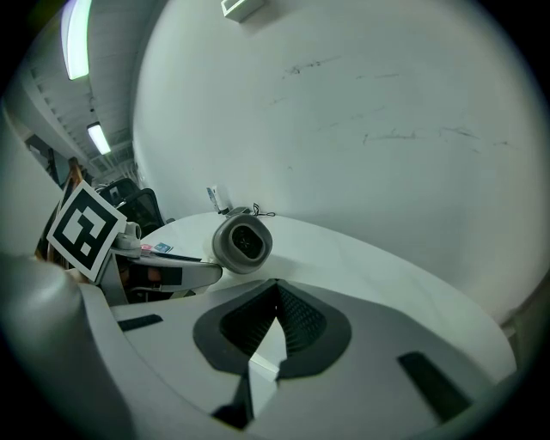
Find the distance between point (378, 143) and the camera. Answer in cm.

16.1 centimeters

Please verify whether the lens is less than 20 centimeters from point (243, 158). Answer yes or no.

no

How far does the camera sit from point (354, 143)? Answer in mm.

183 millimeters

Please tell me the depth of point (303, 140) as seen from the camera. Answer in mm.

228 millimeters

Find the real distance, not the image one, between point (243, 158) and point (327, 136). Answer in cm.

22.5 centimeters

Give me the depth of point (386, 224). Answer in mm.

212 millimeters

